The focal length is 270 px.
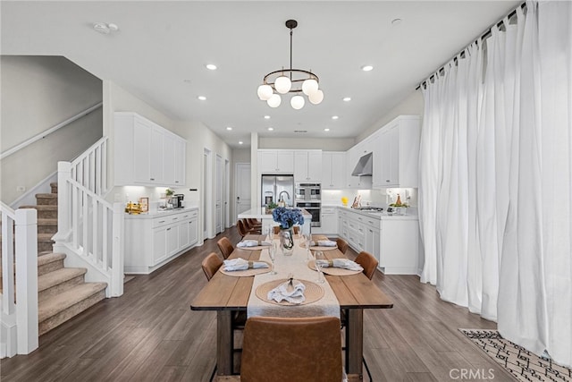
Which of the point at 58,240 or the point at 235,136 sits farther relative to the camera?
the point at 235,136

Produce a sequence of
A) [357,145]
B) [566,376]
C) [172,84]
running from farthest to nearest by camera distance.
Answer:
1. [357,145]
2. [172,84]
3. [566,376]

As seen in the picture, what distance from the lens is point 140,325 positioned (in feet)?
8.70

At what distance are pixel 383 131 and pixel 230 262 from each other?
4147mm

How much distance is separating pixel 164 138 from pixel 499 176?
207 inches

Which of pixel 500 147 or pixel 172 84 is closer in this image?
pixel 500 147

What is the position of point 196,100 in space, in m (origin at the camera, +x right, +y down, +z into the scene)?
(-1.67, -1.67, 5.04)

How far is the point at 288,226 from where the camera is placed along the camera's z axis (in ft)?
7.34

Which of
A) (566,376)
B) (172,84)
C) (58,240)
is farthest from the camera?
(172,84)

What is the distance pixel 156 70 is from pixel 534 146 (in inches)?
172

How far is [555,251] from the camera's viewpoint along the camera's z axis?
2.08 meters

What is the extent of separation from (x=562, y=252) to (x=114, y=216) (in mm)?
4449

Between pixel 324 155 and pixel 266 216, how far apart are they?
4148 mm

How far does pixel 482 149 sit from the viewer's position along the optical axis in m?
2.85

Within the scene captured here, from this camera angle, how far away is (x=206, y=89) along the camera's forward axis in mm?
4477

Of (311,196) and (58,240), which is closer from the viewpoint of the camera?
(58,240)

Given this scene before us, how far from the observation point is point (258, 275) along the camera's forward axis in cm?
178

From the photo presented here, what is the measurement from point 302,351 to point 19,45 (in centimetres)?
456

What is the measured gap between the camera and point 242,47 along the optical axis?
3197 mm

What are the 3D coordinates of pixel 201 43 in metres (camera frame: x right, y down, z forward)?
(-0.97, -1.69, 3.11)

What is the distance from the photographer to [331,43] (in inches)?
121

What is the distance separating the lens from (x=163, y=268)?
4.58 m

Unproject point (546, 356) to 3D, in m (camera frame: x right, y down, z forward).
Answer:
(2.02, 1.28, 2.11)
